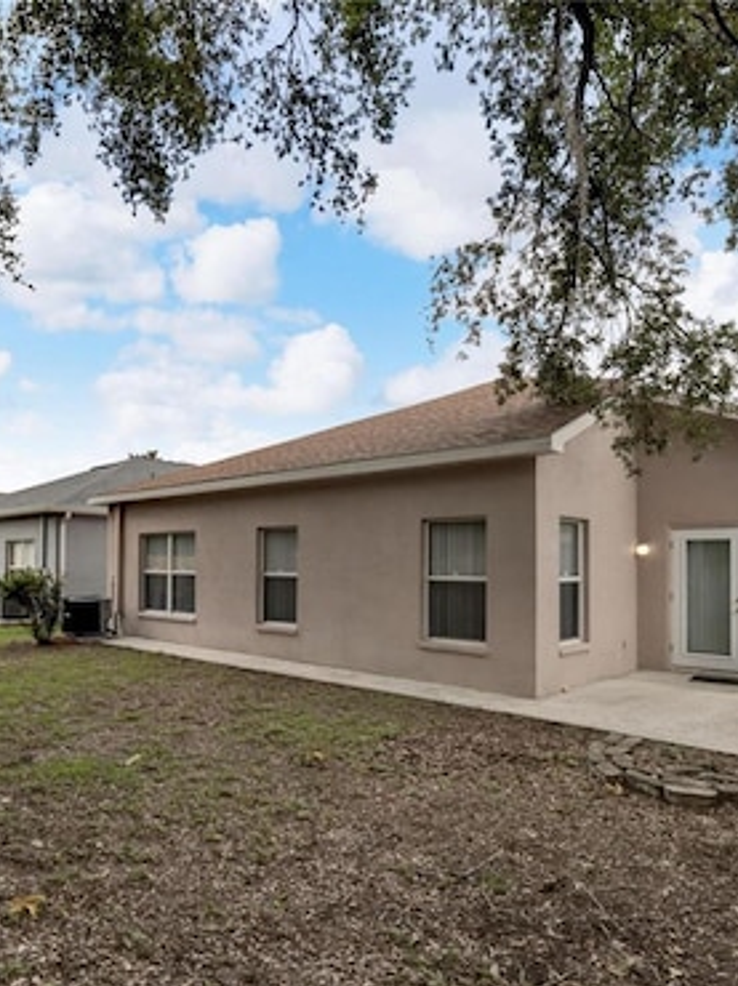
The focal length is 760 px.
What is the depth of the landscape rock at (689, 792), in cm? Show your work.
Edges: (661, 793), (718, 794)
Actual size ~ 38.6 cm
Size in the image = sqrt((718 - 661)**2 + (794 - 793)**2) = 57 px
Distance = focal length * actual size / size in the image = 760 * 38.6 / 57 = 514.7 cm
